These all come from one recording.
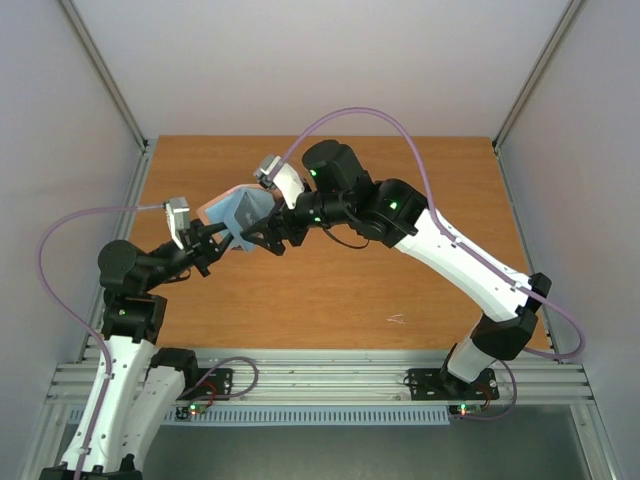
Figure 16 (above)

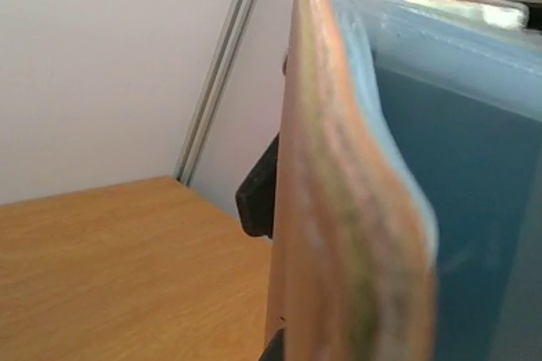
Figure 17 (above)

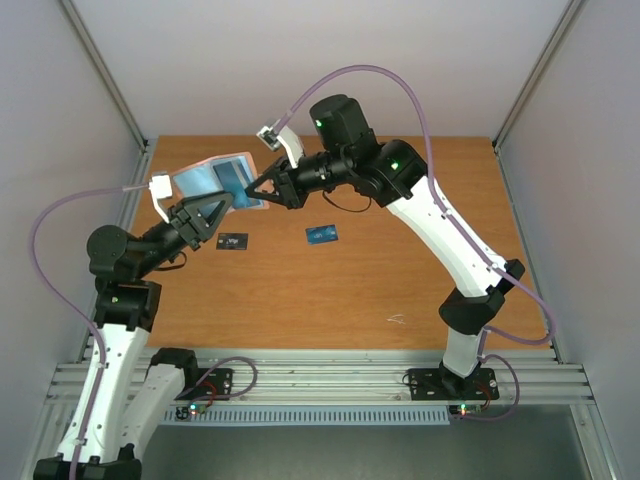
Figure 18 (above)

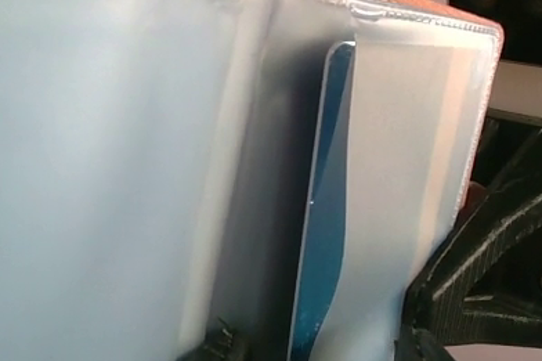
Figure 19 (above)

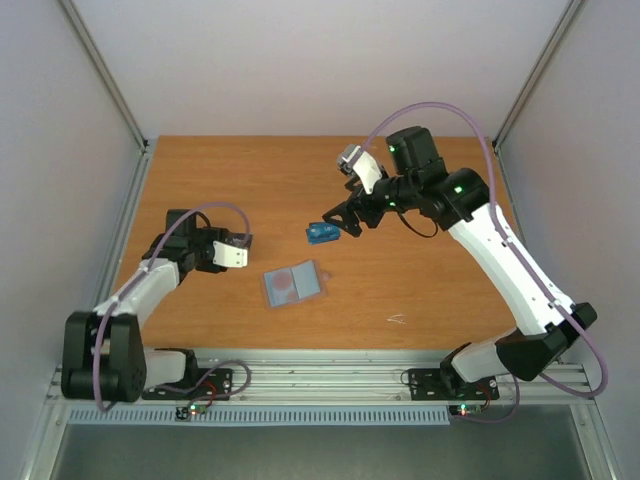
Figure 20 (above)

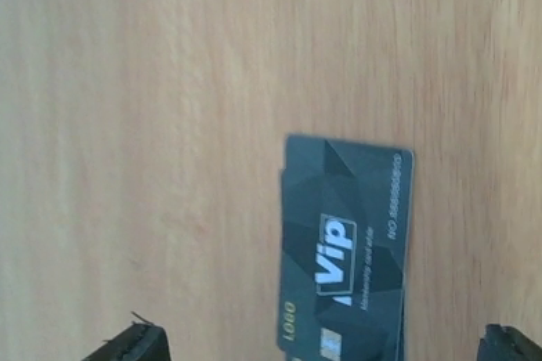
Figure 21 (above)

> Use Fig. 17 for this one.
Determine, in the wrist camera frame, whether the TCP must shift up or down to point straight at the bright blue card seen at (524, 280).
up
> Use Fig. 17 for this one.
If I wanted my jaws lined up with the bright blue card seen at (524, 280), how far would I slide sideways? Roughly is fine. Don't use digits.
three centimetres to the right
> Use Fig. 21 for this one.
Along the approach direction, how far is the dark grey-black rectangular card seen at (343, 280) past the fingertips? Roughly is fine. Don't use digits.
eight centimetres
